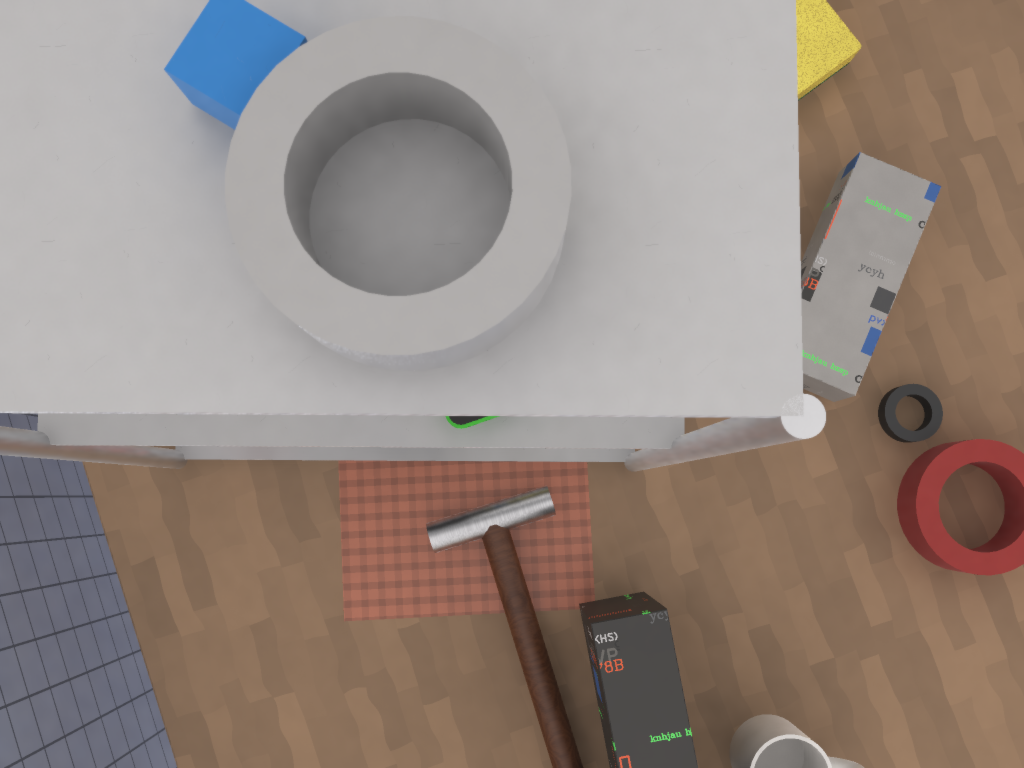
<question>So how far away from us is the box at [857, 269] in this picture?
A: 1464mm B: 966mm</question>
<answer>B</answer>
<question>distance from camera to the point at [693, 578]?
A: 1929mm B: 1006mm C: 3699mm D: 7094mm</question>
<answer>B</answer>
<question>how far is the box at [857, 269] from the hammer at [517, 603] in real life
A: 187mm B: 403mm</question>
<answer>B</answer>
